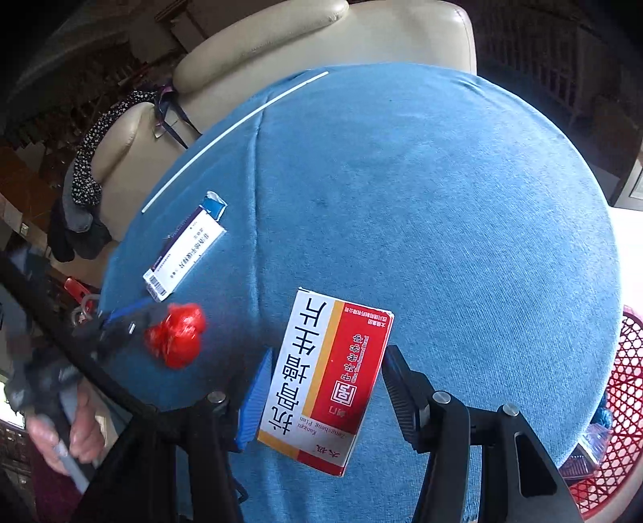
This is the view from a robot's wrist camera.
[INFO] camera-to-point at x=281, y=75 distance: 490 millimeters
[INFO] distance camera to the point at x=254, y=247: 244 millimeters
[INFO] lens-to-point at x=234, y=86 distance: 494 millimeters
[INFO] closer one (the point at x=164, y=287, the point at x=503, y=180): The point at x=503, y=180
